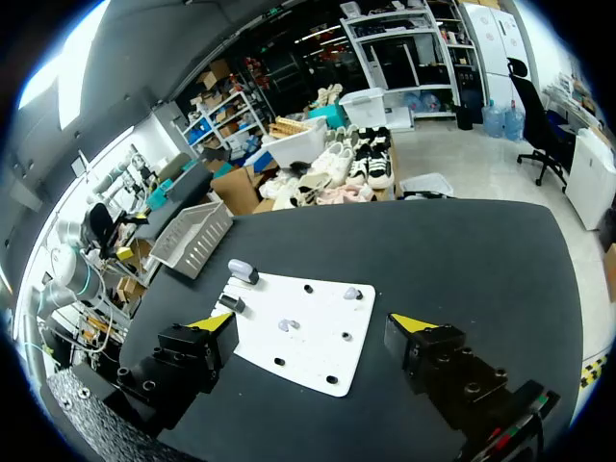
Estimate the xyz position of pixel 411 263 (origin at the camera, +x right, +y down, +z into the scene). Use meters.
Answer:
(0.149, 0.032, 0.278)

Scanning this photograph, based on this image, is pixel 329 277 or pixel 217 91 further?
pixel 217 91

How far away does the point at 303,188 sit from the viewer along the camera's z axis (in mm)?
838

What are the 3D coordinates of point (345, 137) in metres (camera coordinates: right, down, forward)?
(0.204, -0.651, 1.136)

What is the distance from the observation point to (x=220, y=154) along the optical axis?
353.0cm

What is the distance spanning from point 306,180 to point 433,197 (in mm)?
770

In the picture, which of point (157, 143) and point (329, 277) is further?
point (157, 143)

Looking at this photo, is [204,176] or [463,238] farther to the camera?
[204,176]

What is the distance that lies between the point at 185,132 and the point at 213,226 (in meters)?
4.852

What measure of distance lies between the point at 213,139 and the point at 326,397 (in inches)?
187.93

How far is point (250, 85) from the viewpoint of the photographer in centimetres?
253.9

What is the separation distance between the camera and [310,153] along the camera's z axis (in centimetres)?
117.6

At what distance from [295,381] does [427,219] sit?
12.97 inches

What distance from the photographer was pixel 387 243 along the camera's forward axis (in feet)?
1.054

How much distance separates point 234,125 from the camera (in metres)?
3.332

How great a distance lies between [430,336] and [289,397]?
23.9 cm

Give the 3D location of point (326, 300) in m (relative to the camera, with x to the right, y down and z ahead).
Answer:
(0.021, 0.087, 0.289)

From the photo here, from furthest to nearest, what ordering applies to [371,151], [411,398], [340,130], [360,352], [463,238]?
[340,130]
[371,151]
[463,238]
[360,352]
[411,398]

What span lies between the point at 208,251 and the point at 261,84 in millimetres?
3575

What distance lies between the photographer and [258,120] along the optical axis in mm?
3005

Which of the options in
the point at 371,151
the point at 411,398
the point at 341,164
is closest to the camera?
the point at 411,398

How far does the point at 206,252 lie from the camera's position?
1.705 feet

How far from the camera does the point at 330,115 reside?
122.6 cm
